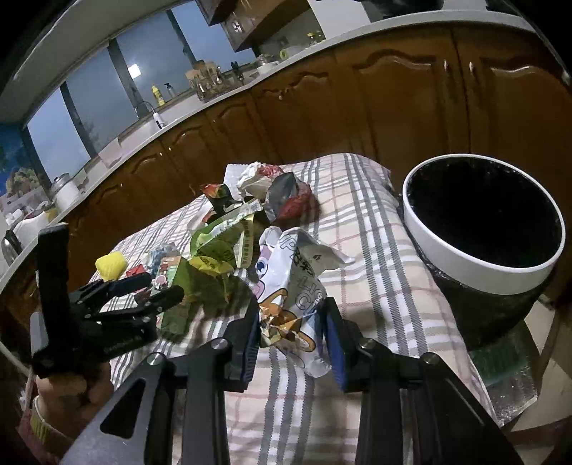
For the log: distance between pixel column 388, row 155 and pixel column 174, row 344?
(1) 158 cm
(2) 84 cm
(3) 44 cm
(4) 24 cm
(2) 84 cm
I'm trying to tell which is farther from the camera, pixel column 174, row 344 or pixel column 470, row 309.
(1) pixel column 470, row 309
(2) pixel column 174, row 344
(2) pixel column 174, row 344
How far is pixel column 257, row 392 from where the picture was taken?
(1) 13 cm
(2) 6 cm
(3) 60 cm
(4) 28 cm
(1) 13 cm
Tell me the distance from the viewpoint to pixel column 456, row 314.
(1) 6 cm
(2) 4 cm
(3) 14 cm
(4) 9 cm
(3) 14 cm
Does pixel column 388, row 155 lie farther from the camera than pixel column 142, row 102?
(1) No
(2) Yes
(1) No
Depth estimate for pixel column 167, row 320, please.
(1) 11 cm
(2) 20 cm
(2) 20 cm
